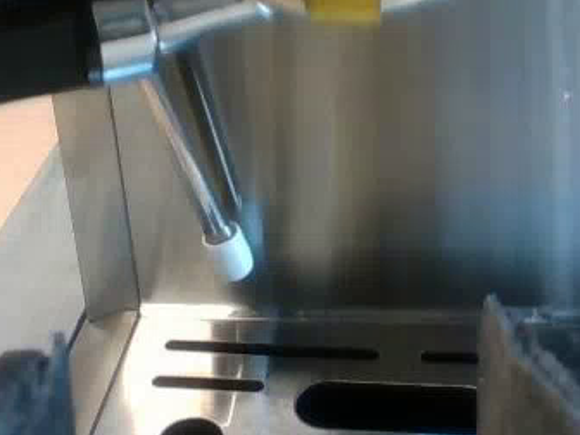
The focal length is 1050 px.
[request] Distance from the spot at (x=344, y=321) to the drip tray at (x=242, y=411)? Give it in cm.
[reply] About 4.7 centimetres, straight-line.
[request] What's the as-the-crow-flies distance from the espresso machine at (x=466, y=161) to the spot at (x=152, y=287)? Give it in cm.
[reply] It comes to 11.1 centimetres.
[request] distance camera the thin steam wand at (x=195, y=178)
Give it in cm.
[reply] The camera is 30.7 centimetres from the thin steam wand at (x=195, y=178).
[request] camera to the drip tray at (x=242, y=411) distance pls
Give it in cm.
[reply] It's about 30.4 centimetres away.
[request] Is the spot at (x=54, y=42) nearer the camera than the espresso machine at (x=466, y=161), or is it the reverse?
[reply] I'd say the spot at (x=54, y=42).
